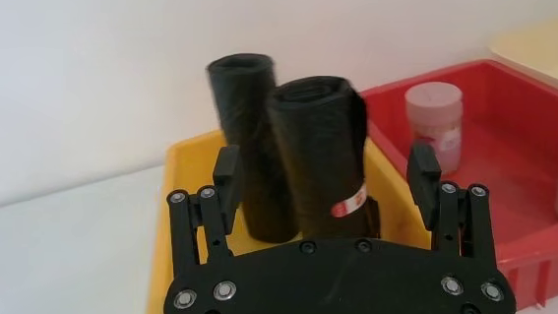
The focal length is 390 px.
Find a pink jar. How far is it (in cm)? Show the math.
Location: (434, 102)
Endpoints: (410, 127), (461, 127)
Apparent size = 461 - 410 = 51 px
True size ≈ 4.9 cm
Distance from the camera = focal length × true size / apparent size = 390 × 4.9 / 51 = 37.5 cm
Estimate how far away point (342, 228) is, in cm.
24.8
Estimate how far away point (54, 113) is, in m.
0.442
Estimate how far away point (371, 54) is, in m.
0.511
